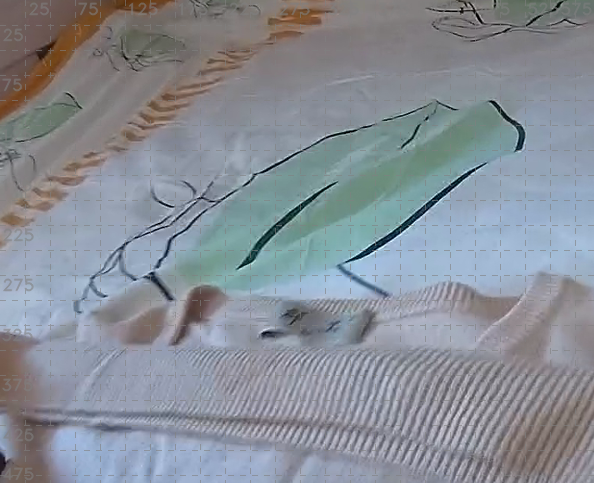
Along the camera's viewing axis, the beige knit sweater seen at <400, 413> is 6.3 inches out.
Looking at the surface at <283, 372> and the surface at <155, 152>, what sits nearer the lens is the surface at <283, 372>.
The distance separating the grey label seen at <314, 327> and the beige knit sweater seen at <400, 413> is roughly 4.6 inches.
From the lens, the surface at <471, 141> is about 15.9 inches away.
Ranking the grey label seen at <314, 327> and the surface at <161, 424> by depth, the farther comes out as the grey label seen at <314, 327>.
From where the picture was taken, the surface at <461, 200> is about 13.1 inches away.
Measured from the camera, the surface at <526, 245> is 10.7 inches away.
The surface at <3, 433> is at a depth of 10.9 inches.
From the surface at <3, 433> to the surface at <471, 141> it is 12.6 inches.
